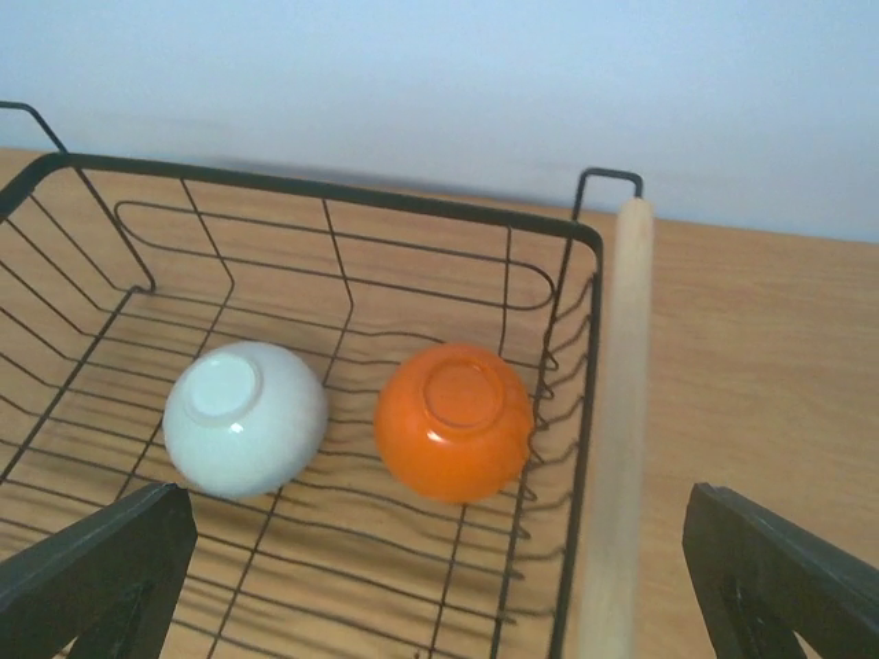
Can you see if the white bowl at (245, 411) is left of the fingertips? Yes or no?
Yes
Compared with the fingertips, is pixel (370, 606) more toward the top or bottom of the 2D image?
Pixel (370, 606) is closer to the bottom edge than the fingertips.
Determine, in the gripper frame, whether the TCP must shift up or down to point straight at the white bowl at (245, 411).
To aim directly at the white bowl at (245, 411), the end effector must shift, in its own frame, down.
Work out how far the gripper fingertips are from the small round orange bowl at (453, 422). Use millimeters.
Something like 251 millimeters.
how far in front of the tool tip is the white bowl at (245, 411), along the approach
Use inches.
The white bowl at (245, 411) is 8.8 inches ahead.
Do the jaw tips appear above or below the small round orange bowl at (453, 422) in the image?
The jaw tips appear below the small round orange bowl at (453, 422) in the image.
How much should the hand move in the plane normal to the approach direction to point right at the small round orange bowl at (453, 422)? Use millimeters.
You'd move 9 millimeters to the right and 133 millimeters down.
